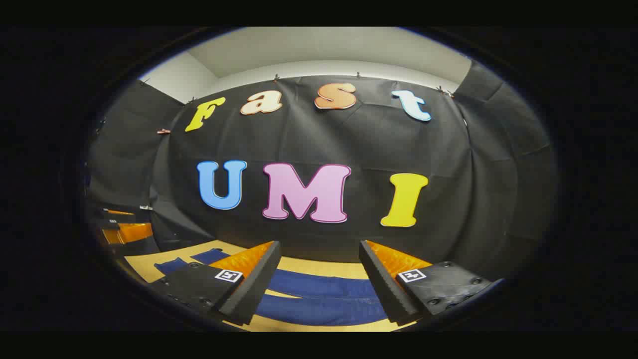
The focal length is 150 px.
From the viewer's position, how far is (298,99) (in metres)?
0.521

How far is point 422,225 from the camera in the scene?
49.0 centimetres

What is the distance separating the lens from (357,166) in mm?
505

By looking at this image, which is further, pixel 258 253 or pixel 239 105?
pixel 239 105

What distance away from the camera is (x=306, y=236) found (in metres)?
0.575

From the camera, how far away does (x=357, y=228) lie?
53.7 centimetres

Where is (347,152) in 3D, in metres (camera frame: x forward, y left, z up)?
(0.505, -0.098, 0.153)

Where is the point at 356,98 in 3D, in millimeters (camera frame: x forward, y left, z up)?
(474, -147, 422)

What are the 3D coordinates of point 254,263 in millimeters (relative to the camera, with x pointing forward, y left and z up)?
(93, 49, -62)

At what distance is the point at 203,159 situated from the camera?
0.537 meters

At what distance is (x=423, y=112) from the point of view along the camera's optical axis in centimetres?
42.5

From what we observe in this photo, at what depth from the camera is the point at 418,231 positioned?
49.6cm

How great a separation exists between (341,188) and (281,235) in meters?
0.328

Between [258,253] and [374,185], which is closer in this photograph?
[258,253]

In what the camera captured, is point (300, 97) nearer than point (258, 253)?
No

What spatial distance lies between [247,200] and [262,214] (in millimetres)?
98

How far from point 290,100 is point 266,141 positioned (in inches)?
9.20

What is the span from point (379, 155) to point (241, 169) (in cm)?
54.5

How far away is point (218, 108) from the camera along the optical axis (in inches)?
19.18

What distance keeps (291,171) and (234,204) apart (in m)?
0.332

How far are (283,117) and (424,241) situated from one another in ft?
2.743
